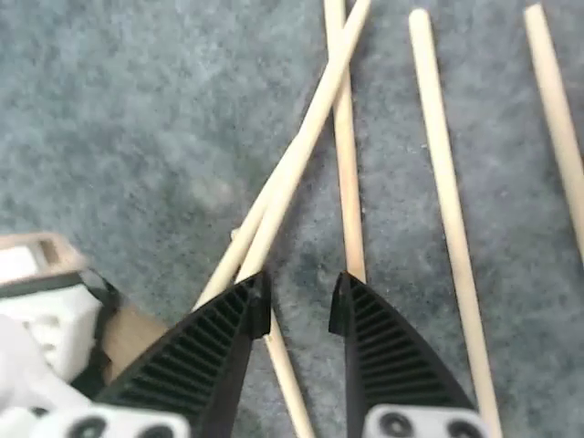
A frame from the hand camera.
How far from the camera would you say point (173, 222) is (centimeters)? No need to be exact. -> 15
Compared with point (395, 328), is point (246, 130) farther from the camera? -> yes
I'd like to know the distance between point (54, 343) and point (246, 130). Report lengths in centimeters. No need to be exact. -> 10
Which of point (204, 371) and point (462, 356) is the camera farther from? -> point (462, 356)
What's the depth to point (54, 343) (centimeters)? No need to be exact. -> 14
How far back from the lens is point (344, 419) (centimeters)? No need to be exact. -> 15
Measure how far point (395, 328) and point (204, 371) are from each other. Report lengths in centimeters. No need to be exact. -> 5
